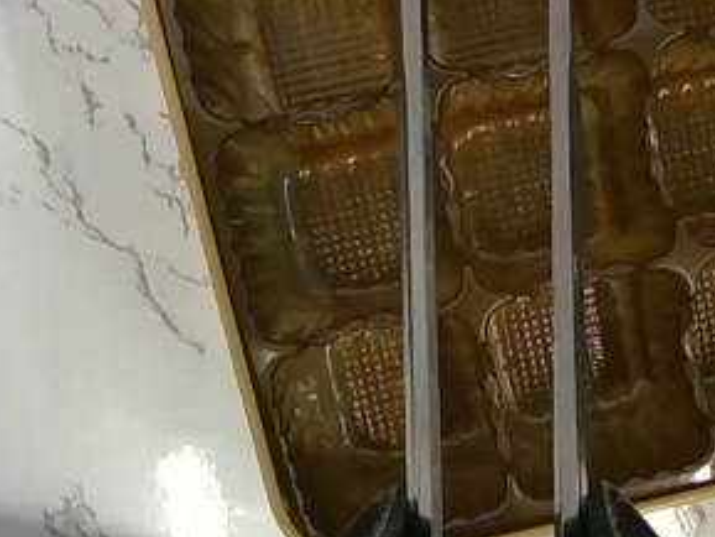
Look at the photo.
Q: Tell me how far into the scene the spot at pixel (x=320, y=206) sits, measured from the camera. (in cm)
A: The camera is separated from the spot at pixel (x=320, y=206) by 22.7 centimetres.
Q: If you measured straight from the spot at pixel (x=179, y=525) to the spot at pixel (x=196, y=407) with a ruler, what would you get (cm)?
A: The 3D distance between the spot at pixel (x=179, y=525) and the spot at pixel (x=196, y=407) comes to 3.0 centimetres.
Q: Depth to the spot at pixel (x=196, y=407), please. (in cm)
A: Along the camera's viewing axis, the spot at pixel (x=196, y=407) is 24.5 centimetres out.
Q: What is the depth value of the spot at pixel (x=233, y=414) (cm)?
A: The depth of the spot at pixel (x=233, y=414) is 24.5 centimetres.
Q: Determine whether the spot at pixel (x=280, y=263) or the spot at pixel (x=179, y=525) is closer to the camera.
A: In this photo, of the spot at pixel (x=280, y=263) and the spot at pixel (x=179, y=525), the one closer to the camera is the spot at pixel (x=280, y=263).
